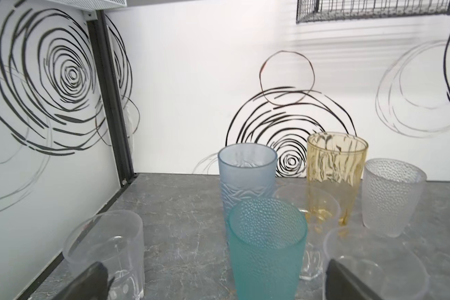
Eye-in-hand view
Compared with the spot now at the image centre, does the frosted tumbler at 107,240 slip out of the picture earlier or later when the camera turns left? later
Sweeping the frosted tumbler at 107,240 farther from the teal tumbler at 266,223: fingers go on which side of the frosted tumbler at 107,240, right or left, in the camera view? right
